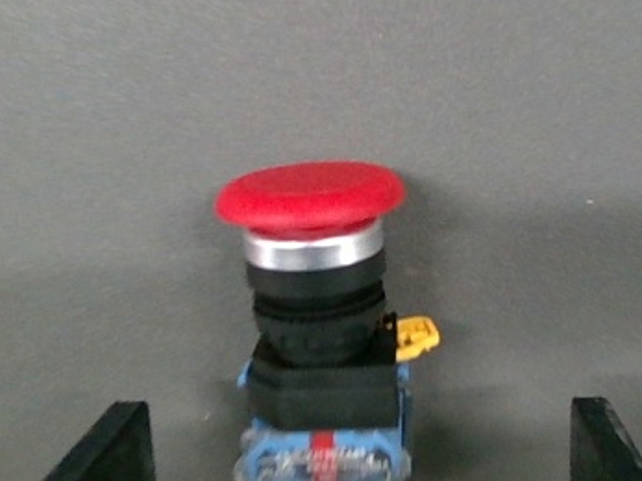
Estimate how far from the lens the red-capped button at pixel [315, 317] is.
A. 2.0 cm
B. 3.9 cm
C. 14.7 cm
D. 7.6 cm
C.
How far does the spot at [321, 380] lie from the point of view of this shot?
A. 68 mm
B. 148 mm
B.
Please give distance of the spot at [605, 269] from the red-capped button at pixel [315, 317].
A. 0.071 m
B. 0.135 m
A.
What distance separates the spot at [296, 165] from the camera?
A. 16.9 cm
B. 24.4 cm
A.
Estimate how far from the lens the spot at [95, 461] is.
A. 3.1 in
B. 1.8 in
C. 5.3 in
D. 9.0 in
C.
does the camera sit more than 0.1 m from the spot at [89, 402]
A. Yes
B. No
A.
